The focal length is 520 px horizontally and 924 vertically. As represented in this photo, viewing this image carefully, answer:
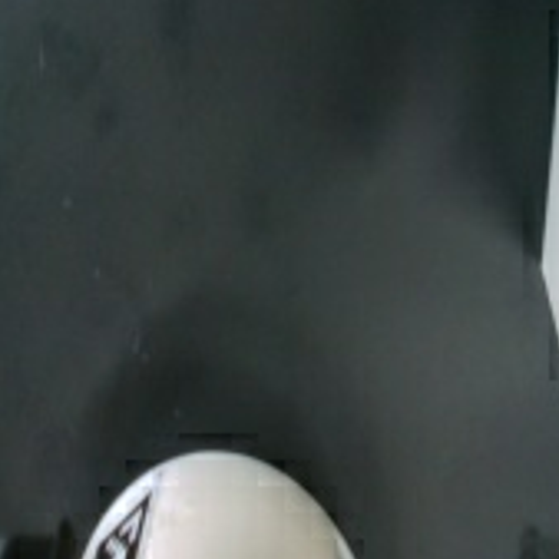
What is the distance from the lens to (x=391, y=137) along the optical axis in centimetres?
13.1

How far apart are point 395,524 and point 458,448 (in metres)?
0.022

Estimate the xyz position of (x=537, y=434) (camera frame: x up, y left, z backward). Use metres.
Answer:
(-0.024, -0.072, -0.148)

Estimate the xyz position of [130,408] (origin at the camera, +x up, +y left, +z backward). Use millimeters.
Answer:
(-21, 42, -148)

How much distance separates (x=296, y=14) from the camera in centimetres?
12.5

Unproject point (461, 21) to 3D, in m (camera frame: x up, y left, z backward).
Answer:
(0.034, -0.043, -0.125)

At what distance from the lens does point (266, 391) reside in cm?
14.6

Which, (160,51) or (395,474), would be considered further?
(395,474)

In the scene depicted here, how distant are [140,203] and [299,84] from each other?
0.044m

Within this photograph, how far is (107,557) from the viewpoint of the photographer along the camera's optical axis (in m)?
0.137

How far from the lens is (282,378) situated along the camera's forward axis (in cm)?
14.5

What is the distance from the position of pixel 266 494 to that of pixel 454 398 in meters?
0.054

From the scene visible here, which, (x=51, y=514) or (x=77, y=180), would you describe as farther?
(x=51, y=514)

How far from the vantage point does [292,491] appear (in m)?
0.149

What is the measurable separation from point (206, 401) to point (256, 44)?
0.188 ft

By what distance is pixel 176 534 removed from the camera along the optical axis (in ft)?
0.434

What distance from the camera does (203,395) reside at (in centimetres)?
14.7

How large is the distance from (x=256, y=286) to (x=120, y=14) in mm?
51

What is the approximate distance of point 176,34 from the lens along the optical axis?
0.415 ft
